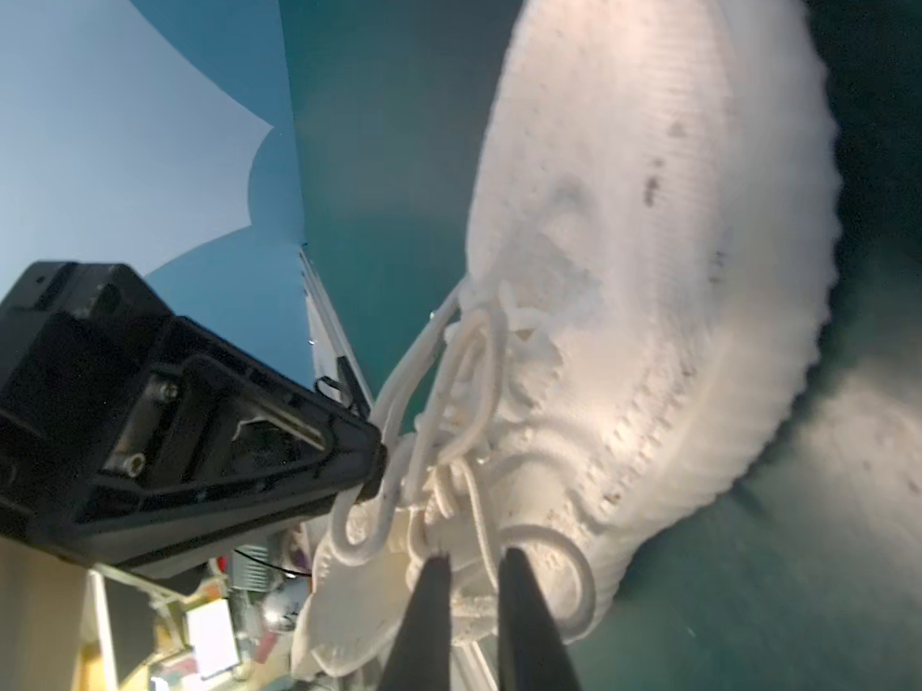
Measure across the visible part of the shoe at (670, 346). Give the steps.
Actual span ≈ 8.0 cm
Endpoints: (467, 270), (796, 394)
Span in pixels = √((796 − 467)² + (394 − 270)²) = 352 px
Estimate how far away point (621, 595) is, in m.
0.195
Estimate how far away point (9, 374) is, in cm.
13.7
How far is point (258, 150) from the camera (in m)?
0.672
